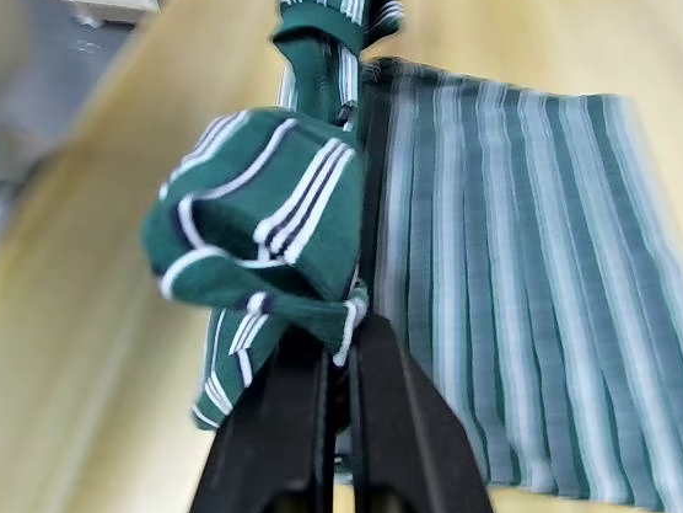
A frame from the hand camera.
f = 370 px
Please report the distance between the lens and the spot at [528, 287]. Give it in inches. 9 inches
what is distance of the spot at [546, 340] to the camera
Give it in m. 0.20 metres
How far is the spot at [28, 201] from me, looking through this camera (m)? 0.23 metres
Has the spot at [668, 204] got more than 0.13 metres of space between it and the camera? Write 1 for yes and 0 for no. 1
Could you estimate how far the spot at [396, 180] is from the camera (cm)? 26 centimetres
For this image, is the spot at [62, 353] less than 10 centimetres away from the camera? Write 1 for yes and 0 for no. 0
